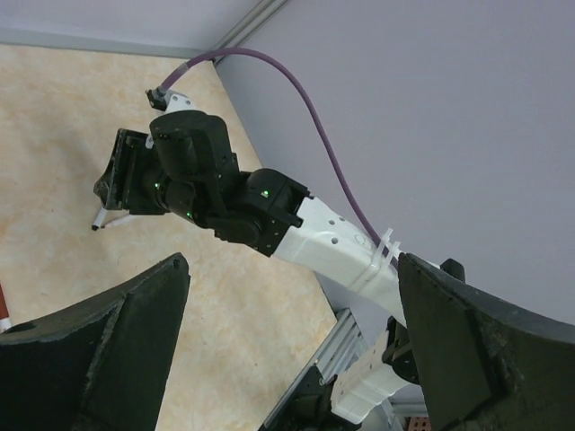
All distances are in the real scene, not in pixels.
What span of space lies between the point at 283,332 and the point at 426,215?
0.386m

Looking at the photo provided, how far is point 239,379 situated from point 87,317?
58.2 centimetres

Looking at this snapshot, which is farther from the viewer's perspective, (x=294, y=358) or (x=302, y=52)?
(x=302, y=52)

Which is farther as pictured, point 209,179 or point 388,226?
point 388,226

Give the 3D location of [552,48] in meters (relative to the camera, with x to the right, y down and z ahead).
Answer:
(0.420, -0.270, 0.561)

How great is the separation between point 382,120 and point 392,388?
50.6 cm

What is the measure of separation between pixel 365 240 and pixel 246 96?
2.067 feet

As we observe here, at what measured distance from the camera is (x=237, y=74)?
2.837 feet

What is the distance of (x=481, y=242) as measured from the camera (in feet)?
2.314

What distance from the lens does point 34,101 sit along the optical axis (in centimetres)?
49.2

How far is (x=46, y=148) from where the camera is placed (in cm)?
48.3

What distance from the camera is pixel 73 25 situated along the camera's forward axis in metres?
0.555

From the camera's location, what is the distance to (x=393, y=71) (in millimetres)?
687

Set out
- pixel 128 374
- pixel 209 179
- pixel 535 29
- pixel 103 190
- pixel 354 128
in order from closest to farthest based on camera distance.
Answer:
1. pixel 128 374
2. pixel 209 179
3. pixel 103 190
4. pixel 535 29
5. pixel 354 128

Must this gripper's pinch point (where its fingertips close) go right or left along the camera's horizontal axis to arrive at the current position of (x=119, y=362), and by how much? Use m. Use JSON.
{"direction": "left", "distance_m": 0.045}

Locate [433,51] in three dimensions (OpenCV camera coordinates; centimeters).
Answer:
(26.2, -30.4, 64.4)

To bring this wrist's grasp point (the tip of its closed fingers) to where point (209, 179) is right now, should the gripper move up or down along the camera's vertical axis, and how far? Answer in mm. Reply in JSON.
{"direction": "up", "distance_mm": 55}

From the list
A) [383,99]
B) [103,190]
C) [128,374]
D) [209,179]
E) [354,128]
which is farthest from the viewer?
[354,128]

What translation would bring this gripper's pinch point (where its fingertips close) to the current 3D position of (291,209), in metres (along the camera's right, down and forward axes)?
(-0.002, -0.026, 0.207)

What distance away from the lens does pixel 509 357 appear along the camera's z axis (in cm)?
7.1

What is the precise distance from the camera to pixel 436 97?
665 mm

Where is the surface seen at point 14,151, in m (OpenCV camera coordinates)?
(-0.362, -0.085, 0.453)

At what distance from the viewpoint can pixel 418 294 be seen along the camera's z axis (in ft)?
0.400

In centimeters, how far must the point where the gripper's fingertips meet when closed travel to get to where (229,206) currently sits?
20.5

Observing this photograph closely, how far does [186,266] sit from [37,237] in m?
0.406

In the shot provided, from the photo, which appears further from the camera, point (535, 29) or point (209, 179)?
point (535, 29)

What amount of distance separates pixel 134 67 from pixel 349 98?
430 mm
